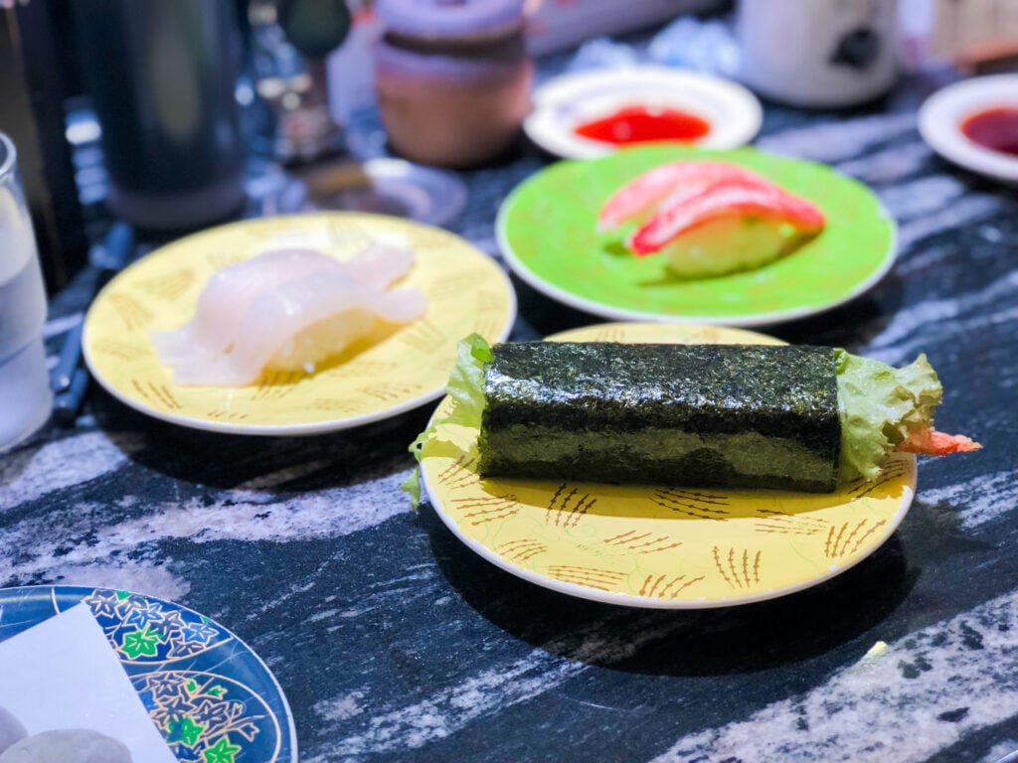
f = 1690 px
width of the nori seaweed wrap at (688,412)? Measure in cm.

Approximately 4.1 cm.

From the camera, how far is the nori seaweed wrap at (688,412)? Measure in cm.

Approximately 49.8 cm.

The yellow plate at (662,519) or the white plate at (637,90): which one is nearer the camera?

The yellow plate.

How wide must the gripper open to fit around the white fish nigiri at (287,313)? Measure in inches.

Approximately 1.7 in.

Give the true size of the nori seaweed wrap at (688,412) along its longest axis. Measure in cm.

Approximately 16.2 cm.

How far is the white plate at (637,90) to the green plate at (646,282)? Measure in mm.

Approximately 186 mm.

